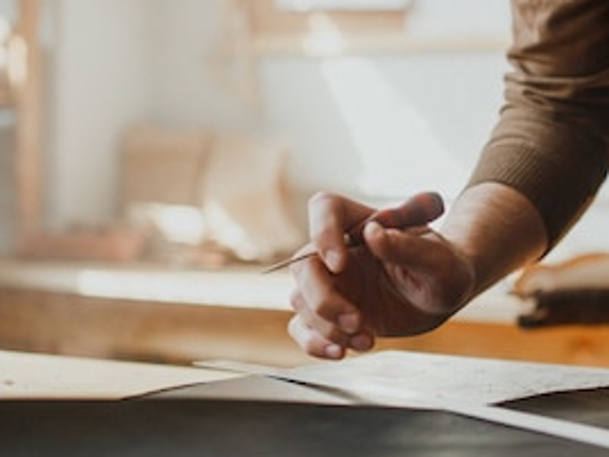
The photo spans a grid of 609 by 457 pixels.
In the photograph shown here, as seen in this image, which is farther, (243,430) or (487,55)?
(487,55)

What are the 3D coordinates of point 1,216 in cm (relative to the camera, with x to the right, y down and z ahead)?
(-85, -3, 337)

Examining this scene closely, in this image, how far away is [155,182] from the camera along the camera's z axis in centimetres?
341

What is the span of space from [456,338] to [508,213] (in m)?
1.04

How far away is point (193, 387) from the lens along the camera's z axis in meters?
0.89

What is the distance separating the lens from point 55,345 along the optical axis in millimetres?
2678

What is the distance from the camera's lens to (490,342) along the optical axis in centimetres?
222

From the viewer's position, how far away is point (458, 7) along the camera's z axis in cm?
307

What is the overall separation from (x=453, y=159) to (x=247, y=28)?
777 mm

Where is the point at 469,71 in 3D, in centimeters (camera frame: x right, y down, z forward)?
(44, -41, 305)

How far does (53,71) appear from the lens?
11.2 ft

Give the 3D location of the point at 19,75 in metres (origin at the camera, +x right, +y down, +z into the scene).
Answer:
(-0.76, -0.41, 3.24)

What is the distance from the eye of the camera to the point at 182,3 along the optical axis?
142 inches

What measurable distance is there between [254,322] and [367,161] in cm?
98

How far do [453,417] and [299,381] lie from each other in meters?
0.20

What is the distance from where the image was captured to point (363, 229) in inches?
42.9

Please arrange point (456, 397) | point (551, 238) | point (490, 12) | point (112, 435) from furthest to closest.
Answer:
point (490, 12) > point (551, 238) > point (456, 397) > point (112, 435)

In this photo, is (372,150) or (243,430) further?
(372,150)

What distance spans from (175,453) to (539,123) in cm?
83

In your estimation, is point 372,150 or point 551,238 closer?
point 551,238

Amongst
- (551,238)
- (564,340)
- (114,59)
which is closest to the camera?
(551,238)

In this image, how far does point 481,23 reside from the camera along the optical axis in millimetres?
3019

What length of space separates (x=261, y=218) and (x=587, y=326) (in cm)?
125
